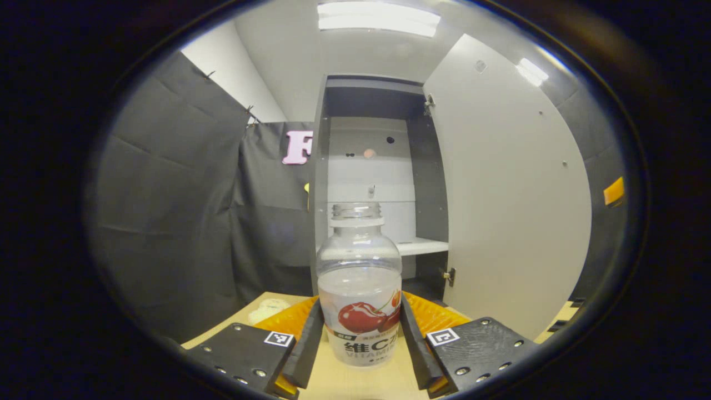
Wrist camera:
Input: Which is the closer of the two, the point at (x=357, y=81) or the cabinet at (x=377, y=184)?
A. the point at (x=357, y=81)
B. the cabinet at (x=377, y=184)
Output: A. the point at (x=357, y=81)
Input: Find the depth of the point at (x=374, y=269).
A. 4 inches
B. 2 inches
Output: A. 4 inches
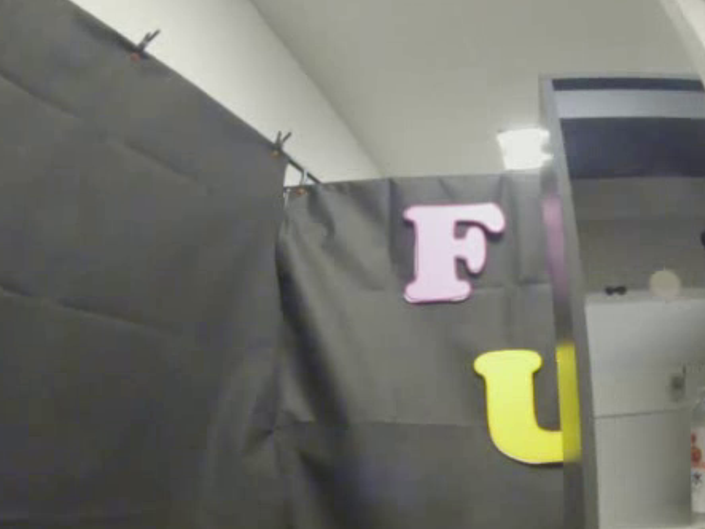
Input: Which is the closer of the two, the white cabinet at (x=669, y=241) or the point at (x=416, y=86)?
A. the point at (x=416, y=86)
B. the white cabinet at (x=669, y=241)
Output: B. the white cabinet at (x=669, y=241)
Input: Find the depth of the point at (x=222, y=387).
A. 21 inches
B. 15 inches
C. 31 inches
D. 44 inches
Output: D. 44 inches
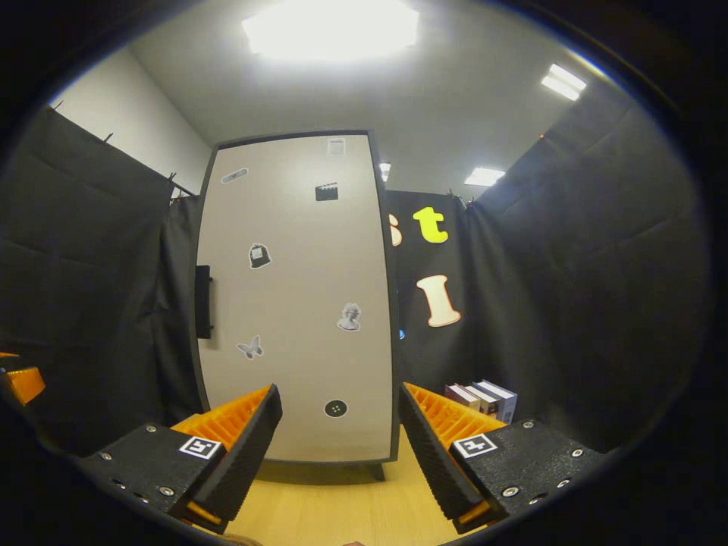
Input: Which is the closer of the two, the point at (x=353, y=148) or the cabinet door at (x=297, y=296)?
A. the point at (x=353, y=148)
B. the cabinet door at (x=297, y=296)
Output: B. the cabinet door at (x=297, y=296)
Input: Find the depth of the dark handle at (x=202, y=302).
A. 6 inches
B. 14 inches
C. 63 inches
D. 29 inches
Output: B. 14 inches
